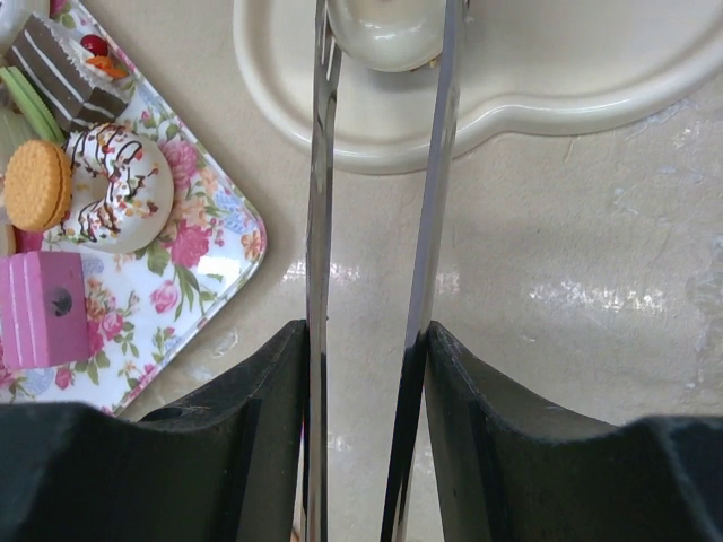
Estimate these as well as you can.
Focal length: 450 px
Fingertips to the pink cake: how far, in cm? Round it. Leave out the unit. 20
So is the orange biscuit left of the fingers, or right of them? left
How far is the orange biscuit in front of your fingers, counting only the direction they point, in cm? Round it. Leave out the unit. 10
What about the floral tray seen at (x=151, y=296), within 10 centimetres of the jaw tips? nope
